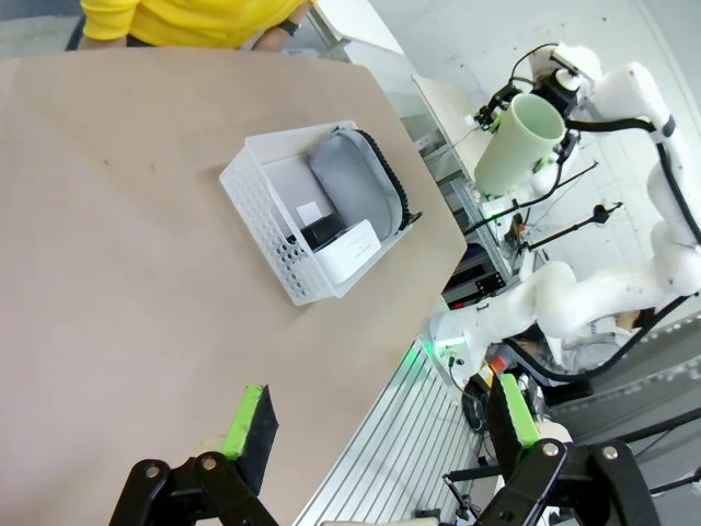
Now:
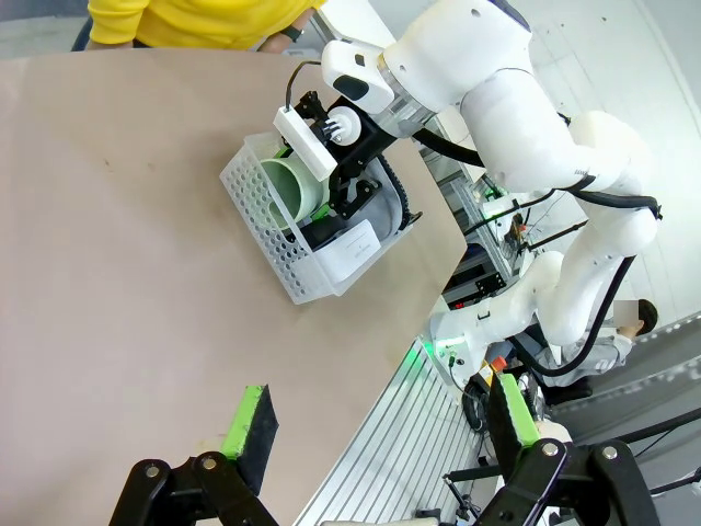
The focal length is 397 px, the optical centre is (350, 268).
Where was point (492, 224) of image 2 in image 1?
[492, 223]
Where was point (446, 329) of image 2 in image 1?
[446, 329]
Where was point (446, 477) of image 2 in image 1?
[446, 477]
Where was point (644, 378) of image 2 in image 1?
[644, 378]
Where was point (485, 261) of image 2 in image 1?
[485, 261]
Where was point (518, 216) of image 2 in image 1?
[518, 216]
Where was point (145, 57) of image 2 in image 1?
[143, 57]
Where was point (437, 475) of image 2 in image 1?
[437, 474]
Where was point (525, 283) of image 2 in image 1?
[526, 283]
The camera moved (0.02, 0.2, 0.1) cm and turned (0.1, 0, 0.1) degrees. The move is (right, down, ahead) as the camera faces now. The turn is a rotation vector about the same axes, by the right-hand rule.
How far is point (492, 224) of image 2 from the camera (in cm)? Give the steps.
Match in image 1: (492, 223)
Lens distortion: small
With the camera's turn undone = (492, 223) rotated by (-0.1, 0, -0.1) degrees = (492, 223)
Shift in y = 223 - 224 = -1 px, too small to triangulate
Depth ≈ 183.0 cm
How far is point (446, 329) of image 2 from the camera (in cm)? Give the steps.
Match in image 1: (446, 329)
Lens distortion: small
With the camera's turn undone = (446, 329) rotated by (-0.1, 0, -0.1) degrees = (446, 330)
Shift in y = 330 - 329 = 1 px, too small to triangulate
Depth ≈ 101.0 cm
